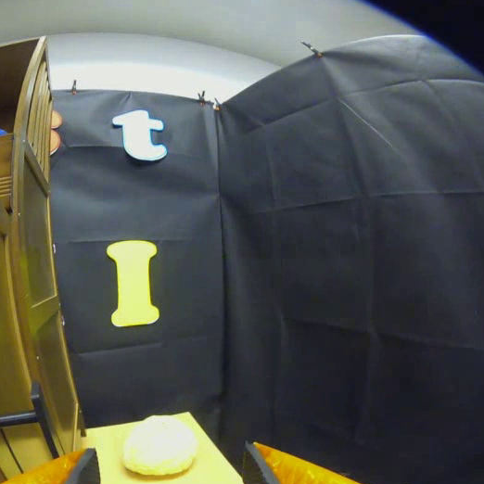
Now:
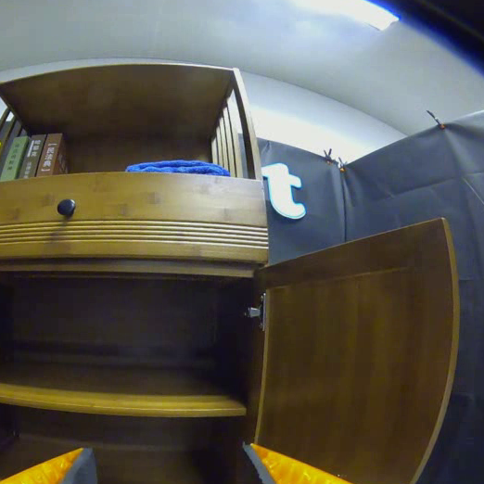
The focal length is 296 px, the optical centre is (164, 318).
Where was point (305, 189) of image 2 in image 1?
[169, 131]
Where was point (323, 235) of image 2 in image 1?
[189, 172]
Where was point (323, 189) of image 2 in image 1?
[192, 129]
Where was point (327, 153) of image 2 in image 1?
[201, 95]
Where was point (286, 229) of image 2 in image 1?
[141, 171]
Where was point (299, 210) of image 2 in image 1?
[159, 152]
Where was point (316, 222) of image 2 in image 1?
[181, 160]
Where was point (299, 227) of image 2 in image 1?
[160, 167]
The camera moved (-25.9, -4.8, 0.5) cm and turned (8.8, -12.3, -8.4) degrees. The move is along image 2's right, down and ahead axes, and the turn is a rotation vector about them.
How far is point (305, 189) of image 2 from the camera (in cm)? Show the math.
In image 1: (169, 131)
Lens distortion: too large to triangulate
Depth by eye ≈ 108.9 cm
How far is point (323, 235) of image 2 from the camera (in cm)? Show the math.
In image 1: (189, 172)
Lens distortion: too large to triangulate
Depth by eye ≈ 108.6 cm
